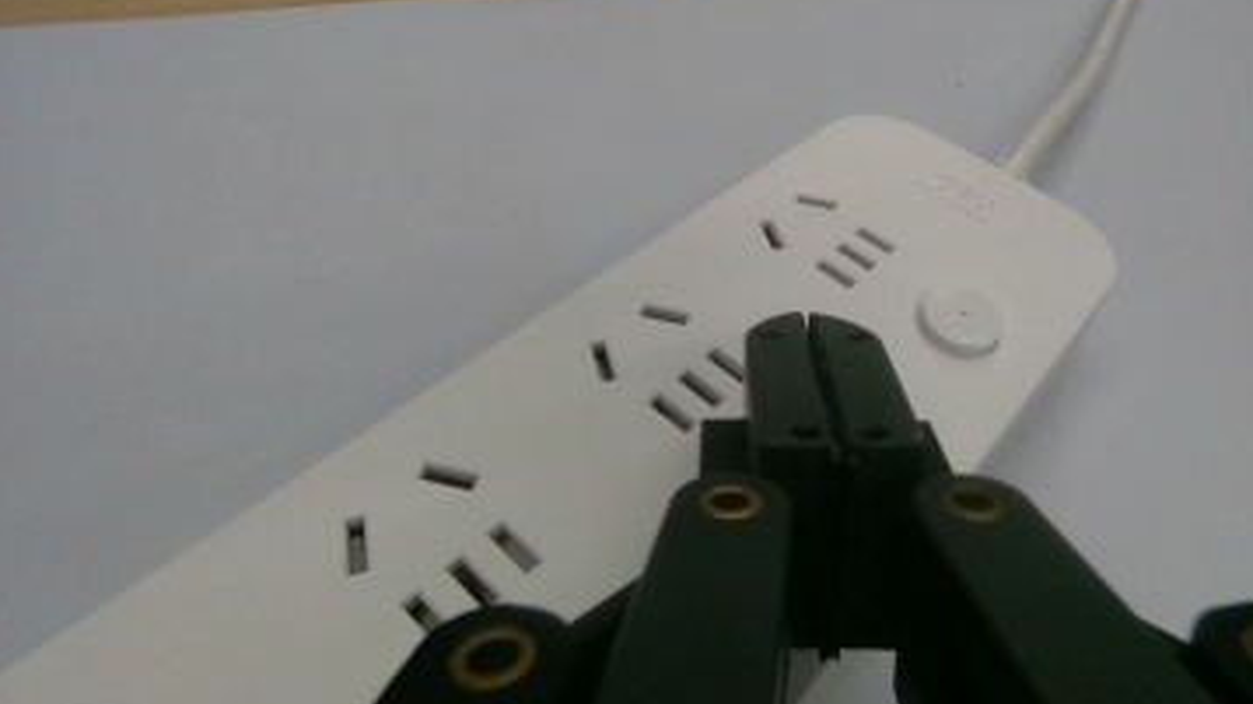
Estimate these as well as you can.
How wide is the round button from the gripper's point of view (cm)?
I'd put it at 1.4 centimetres.
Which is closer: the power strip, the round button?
It's the power strip.
